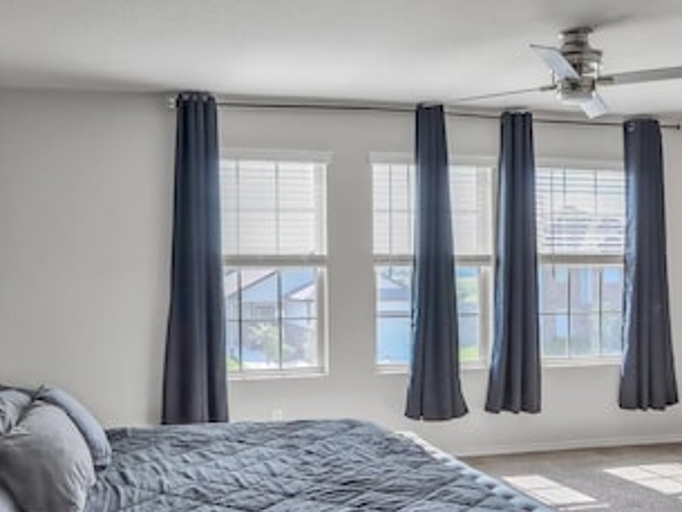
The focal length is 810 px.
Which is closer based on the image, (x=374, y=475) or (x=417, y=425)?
(x=374, y=475)

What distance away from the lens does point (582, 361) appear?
6.09 m

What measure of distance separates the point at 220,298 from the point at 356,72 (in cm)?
163

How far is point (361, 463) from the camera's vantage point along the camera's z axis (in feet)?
10.1

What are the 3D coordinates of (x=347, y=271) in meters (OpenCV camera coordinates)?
(0.05, 0.11, 5.54)

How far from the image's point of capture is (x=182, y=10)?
344 centimetres

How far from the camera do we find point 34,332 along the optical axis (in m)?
4.94

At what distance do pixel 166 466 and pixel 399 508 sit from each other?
104 cm

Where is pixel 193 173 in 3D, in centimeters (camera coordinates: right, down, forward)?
(-92, -51, 504)

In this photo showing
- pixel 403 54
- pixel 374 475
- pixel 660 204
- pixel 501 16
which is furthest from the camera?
pixel 660 204

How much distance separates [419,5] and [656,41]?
136 centimetres

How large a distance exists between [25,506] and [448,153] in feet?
13.0

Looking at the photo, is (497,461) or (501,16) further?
(497,461)

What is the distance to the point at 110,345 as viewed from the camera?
5.08 metres

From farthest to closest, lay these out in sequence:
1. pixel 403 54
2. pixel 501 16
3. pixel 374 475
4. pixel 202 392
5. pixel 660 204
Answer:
pixel 660 204 > pixel 202 392 > pixel 403 54 > pixel 501 16 > pixel 374 475

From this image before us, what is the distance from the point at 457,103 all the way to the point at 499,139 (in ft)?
1.48

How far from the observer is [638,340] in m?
5.93

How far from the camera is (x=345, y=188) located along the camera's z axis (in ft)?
18.1

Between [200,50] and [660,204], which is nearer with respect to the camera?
[200,50]

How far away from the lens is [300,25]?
3694 millimetres

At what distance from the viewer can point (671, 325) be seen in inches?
243

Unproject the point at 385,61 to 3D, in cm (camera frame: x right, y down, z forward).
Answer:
(24, -104, 439)

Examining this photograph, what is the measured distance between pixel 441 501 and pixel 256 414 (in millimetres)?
2967
